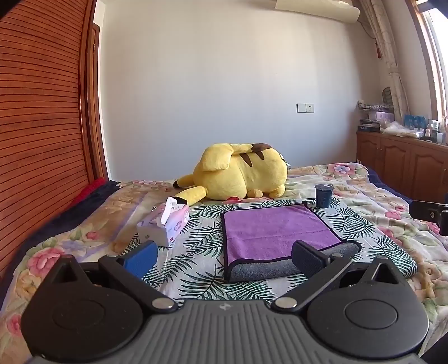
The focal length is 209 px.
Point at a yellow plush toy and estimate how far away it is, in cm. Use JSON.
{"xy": [238, 176], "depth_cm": 78.1}
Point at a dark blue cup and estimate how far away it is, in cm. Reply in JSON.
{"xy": [323, 196], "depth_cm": 61.0}
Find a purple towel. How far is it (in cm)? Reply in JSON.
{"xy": [274, 232], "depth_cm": 49.9}
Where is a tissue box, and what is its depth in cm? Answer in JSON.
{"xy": [164, 225], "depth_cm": 45.8}
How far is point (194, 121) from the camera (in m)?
1.667
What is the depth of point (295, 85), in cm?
156.7
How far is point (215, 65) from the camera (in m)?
1.513
